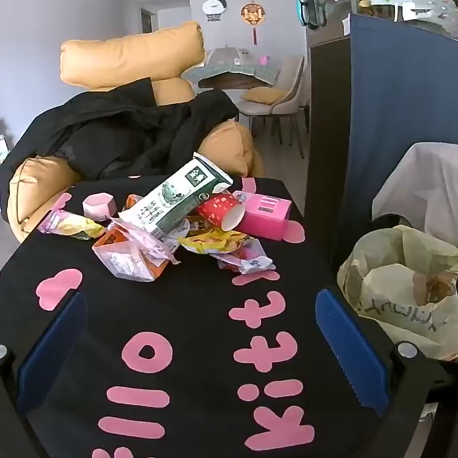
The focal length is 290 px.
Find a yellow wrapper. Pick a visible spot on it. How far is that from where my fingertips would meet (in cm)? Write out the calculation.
Where the fingertips would meet: at (199, 289), depth ≈ 13.1 cm
Yellow wrapper: at (214, 241), depth ≈ 40.9 cm
Forward = object depth − fingertip depth = 40.9 − 13.1 = 27.8 cm
Right of the fingertips ≈ 2.1 cm
Down from the fingertips ≈ 0.4 cm
Straight-line distance = √(forward² + right² + down²) = √(27.8² + 2.1² + 0.4²) = 27.9 cm
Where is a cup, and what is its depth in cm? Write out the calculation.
Pixel: (222, 209)
Edge pixels: (208, 198), (238, 224)
Apparent size = √((238 − 208)² + (224 − 198)²) = 40 px
Physical size ≈ 6.4 cm
Depth = focal length × physical size ÷ apparent size = 290 × 6.4 ÷ 40 = 46.4 cm
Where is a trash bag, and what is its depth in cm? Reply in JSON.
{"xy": [398, 277], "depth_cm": 32.8}
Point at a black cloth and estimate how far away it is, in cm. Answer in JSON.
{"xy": [139, 136], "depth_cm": 85.1}
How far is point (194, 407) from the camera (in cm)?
23.2
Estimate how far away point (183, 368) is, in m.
0.273
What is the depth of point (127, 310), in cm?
34.8
